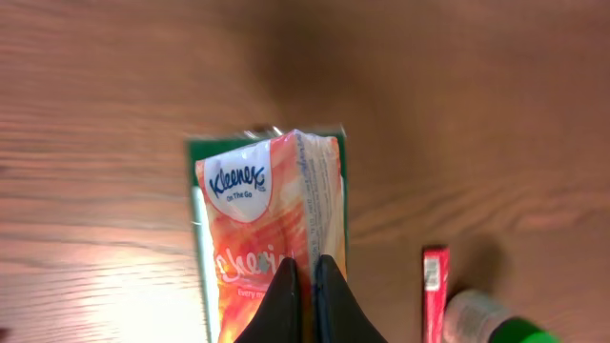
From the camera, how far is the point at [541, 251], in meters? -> 0.409 m
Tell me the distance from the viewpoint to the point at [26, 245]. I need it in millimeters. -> 237 mm
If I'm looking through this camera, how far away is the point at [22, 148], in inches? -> 9.2 in
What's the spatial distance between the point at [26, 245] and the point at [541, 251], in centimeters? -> 56.3 cm
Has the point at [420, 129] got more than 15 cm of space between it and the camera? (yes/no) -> Yes
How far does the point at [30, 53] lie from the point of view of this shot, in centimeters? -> 23.2 cm
